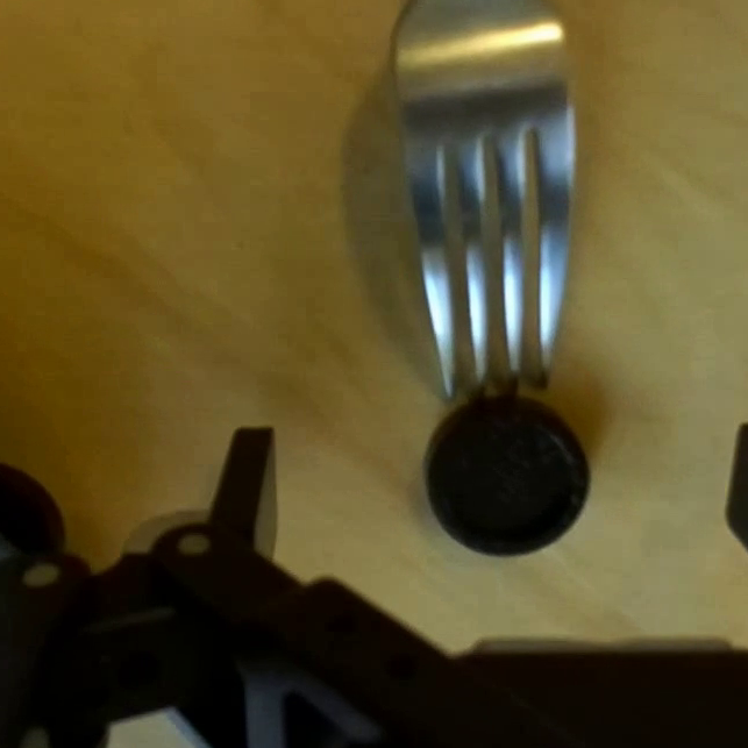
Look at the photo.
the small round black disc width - 3.0 centimetres.
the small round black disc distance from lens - 15.9 centimetres.
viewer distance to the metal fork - 12.7 centimetres.
